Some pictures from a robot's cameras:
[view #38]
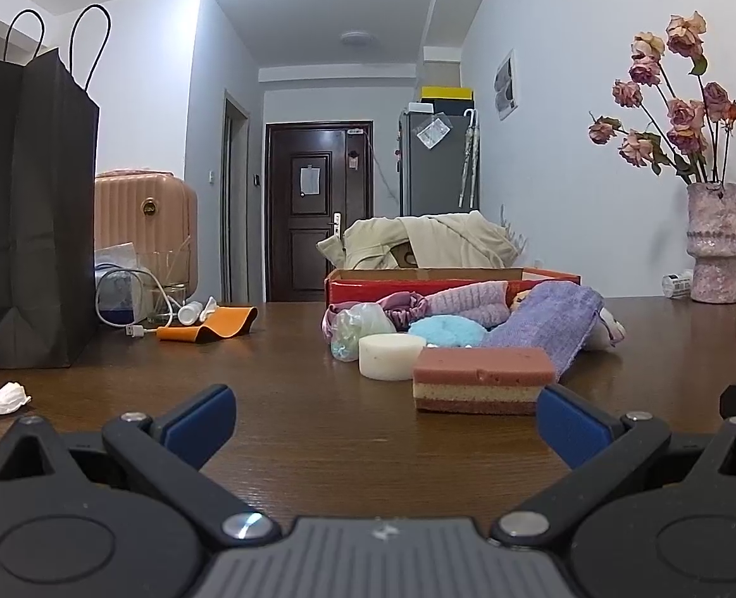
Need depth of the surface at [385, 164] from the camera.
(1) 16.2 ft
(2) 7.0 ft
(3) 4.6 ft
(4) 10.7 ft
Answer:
1
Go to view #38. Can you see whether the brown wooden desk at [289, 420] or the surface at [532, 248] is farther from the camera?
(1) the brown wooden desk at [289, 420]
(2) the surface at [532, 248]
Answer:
2
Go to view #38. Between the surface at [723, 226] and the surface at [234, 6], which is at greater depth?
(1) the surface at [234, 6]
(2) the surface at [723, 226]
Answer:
1
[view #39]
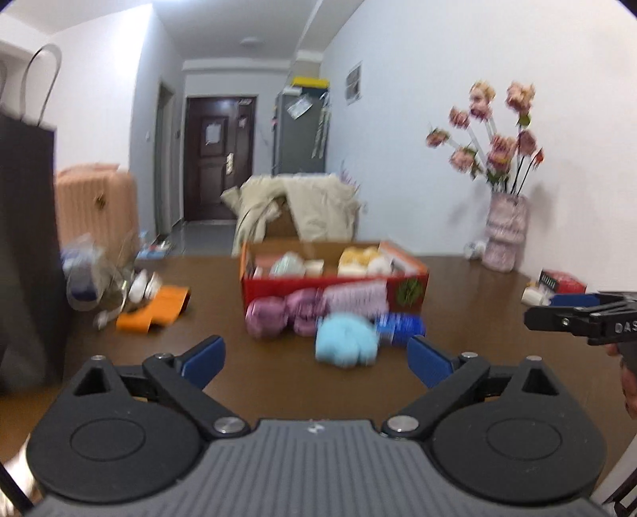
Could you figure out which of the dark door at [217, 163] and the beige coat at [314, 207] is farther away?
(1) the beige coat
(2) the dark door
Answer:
2
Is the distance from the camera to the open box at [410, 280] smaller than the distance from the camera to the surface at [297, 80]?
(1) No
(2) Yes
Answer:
2
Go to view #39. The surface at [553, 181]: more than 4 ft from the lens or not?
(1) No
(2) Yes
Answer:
1
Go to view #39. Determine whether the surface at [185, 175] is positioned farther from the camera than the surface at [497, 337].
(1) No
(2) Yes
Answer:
2
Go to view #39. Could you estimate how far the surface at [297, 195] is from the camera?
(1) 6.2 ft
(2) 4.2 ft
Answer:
2
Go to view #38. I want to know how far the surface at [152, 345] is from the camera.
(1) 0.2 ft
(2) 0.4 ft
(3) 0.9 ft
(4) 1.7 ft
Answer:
4
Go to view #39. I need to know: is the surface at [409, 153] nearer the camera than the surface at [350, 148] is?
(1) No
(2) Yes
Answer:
2
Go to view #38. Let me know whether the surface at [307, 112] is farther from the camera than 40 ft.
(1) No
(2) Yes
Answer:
1
